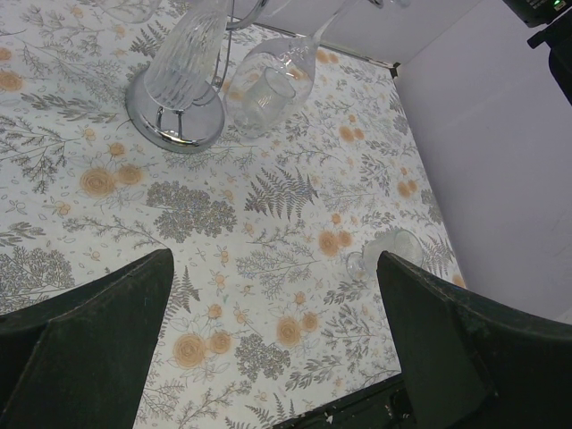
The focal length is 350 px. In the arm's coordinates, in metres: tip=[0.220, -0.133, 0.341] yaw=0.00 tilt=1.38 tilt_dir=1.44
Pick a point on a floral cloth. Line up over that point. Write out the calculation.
Floral cloth: at (271, 334)
Where the gripper would land: (122, 340)
Gap right in the image ≈ 0.192 m
Gap up in the image ≈ 0.022 m
Image right, in the arm's axes = (cos(yaw), sin(yaw)) = (cos(0.00), sin(0.00)) = (1.000, 0.000)
Image up, in the arm's axes = (-sin(yaw), cos(yaw)) = (0.000, 1.000)
Move = gap right × image right + gap up × image up = 0.192 × (1.000, 0.000) + 0.022 × (0.000, 1.000) = (0.192, 0.022) m
Target = tip + move = (0.220, -0.133) + (0.192, 0.022) = (0.412, -0.111) m
Distance to move = √(0.192² + 0.022²) = 0.193 m
Already lined up (within 0.02 m)? 0.193 ≥ 0.02, so no
